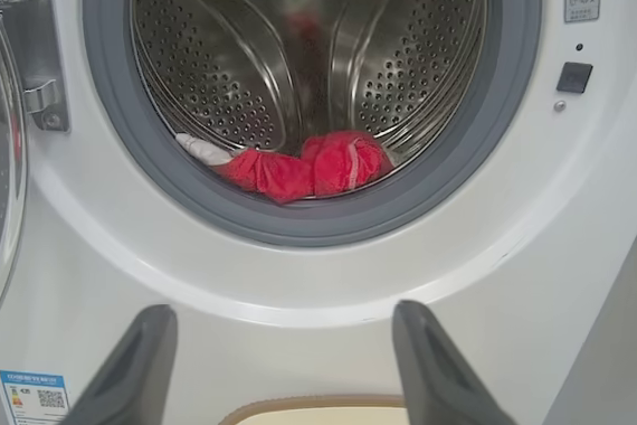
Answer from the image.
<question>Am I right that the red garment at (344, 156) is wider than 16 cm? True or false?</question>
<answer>False</answer>
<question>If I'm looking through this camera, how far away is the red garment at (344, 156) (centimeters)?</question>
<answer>Approx. 52.5 cm</answer>
